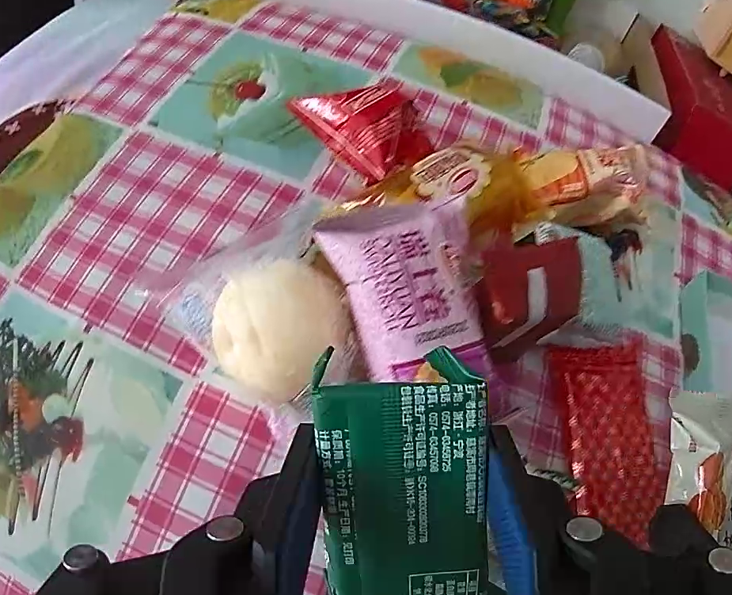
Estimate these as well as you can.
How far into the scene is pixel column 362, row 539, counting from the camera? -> 108 millimeters
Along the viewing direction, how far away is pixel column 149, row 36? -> 328 millimeters
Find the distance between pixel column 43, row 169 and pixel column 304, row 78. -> 189 millimeters
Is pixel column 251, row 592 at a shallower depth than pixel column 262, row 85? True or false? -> true
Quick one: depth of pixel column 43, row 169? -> 254 millimeters
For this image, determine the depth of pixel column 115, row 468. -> 181 millimeters
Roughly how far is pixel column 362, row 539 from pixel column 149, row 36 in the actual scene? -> 392 millimeters
